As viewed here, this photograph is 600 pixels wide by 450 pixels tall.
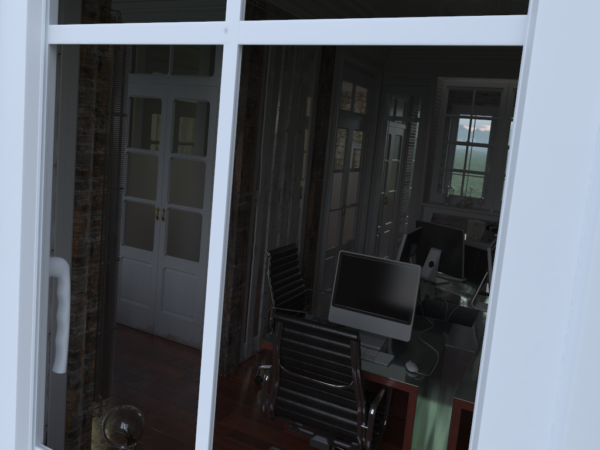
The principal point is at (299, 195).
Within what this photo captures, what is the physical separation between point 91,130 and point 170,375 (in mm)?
2086

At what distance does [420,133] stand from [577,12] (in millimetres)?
5811

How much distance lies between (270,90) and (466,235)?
3329mm

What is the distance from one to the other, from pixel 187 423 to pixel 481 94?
186 inches

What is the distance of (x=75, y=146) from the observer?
2561 millimetres

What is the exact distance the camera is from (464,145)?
613 centimetres

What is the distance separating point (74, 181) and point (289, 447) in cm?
198

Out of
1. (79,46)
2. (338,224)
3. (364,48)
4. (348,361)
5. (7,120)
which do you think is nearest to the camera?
(7,120)

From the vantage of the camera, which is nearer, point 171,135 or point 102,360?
point 102,360

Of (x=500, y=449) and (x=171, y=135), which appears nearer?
(x=500, y=449)

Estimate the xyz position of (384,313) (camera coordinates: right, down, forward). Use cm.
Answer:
(47, 65, 287)

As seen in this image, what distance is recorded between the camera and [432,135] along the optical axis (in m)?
6.04

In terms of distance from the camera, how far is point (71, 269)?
2.65 metres

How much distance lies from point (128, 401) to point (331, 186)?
2681 mm

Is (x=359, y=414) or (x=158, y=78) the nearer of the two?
(x=359, y=414)

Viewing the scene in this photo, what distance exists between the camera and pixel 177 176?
436cm

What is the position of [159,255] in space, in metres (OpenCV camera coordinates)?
(-1.21, 0.51, 4.49)

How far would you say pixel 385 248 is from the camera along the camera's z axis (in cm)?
741

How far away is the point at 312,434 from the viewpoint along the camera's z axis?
2706 millimetres

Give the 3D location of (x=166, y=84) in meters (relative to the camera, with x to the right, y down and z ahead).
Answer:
(-1.11, -0.93, 4.33)

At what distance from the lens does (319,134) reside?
15.9ft

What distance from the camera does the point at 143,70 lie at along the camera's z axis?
4455 millimetres

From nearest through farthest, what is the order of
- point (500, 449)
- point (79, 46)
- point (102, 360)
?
point (500, 449), point (79, 46), point (102, 360)
